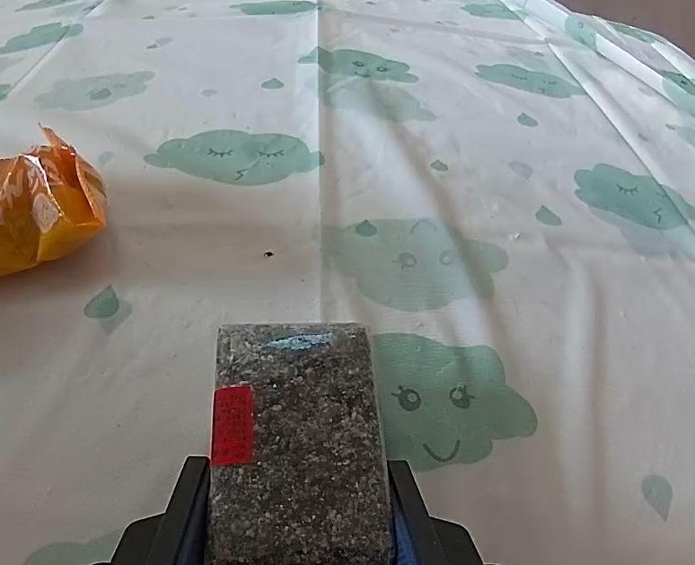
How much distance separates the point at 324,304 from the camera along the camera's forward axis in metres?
0.168

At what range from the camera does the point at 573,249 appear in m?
0.201

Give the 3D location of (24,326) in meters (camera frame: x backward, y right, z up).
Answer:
(-0.151, -0.100, -0.012)

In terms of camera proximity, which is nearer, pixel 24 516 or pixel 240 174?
pixel 24 516

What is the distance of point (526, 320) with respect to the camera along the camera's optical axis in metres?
0.172

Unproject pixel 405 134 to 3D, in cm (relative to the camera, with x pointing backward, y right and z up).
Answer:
(-24.8, 2.7, 6.8)

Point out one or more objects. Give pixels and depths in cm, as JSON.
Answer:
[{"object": "dark speckled bar", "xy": [300, 442], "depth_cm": 10.6}, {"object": "cloud-print tablecloth", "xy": [470, 154], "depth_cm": 24.0}, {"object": "orange packet", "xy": [35, 217], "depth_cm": 15.6}]

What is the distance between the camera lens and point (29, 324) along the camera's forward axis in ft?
0.498

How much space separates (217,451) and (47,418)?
0.061m

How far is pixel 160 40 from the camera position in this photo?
12.61 inches

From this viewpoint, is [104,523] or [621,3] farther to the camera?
[621,3]

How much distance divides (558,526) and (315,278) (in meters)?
0.103

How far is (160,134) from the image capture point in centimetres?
23.3

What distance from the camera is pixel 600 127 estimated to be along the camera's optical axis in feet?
0.932

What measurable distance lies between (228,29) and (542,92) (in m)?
0.204

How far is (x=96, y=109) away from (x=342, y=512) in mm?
239

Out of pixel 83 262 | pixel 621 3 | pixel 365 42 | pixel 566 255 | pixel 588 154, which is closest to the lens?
pixel 83 262

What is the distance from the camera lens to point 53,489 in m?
0.116
